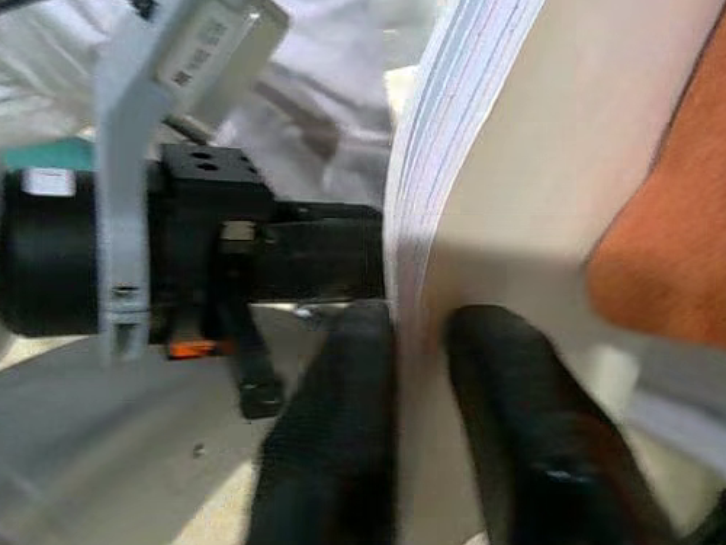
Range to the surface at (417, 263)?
9.2cm.
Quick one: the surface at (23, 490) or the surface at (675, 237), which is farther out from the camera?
The surface at (23, 490).
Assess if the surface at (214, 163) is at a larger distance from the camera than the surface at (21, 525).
No.
